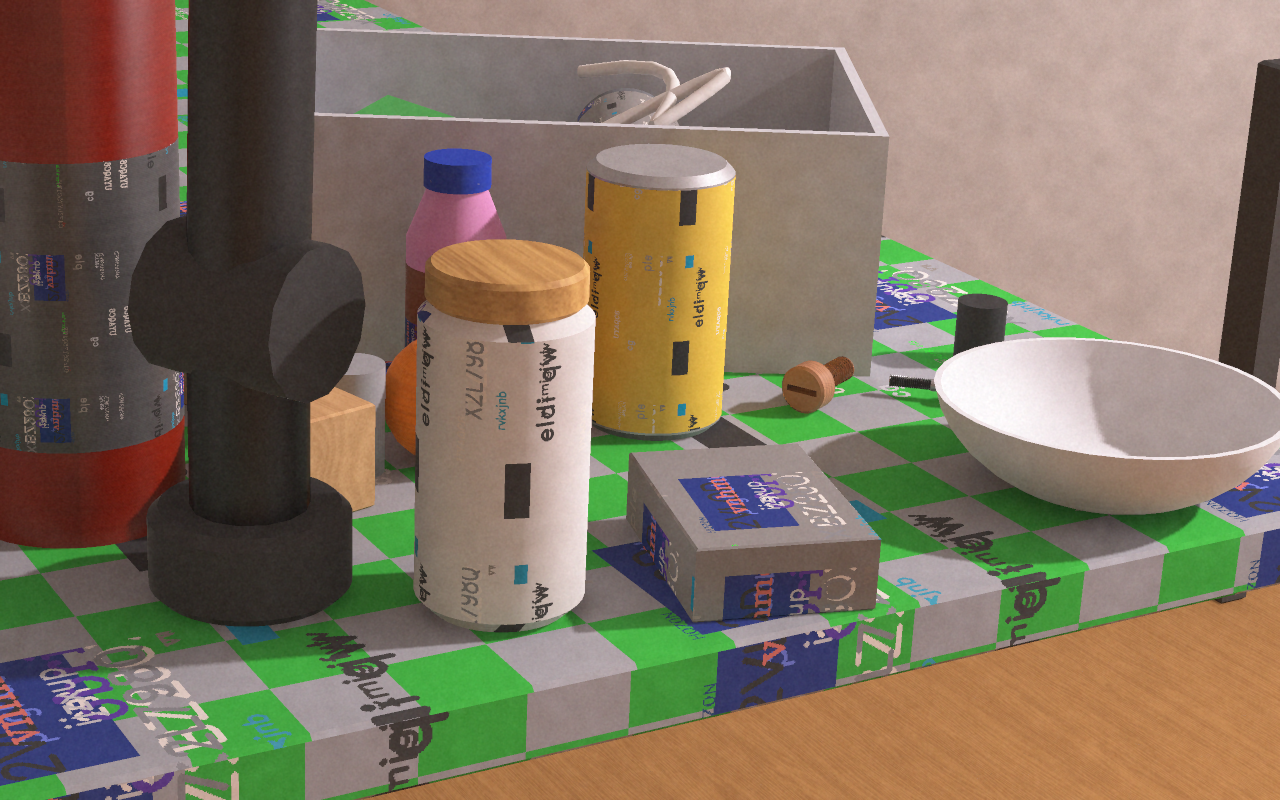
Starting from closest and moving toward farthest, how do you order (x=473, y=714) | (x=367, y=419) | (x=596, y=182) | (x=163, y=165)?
1. (x=473, y=714)
2. (x=163, y=165)
3. (x=367, y=419)
4. (x=596, y=182)

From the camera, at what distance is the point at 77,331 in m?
0.924

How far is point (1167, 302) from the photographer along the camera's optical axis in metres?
3.388

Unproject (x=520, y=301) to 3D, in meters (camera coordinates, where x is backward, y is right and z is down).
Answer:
(-0.853, -0.042, -0.034)

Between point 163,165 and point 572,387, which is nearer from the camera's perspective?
point 572,387

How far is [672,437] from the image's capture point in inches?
42.95

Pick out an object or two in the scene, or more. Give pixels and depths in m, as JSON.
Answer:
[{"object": "box", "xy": [751, 532], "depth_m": 0.921}, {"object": "jar", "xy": [503, 434], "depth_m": 0.867}]

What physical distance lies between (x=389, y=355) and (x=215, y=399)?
0.299 metres

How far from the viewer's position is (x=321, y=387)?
2.903 ft

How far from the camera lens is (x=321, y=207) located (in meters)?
1.150

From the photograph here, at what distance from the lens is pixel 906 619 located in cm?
94.0

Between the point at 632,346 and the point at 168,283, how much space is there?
263 mm

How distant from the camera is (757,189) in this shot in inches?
45.38

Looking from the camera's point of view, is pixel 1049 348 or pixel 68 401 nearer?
pixel 68 401

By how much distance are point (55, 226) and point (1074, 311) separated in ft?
8.680

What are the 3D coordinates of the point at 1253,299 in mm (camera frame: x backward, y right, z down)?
(-2799, 705, -116)

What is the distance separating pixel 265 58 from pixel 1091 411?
17.70 inches

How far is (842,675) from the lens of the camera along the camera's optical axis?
0.933 meters
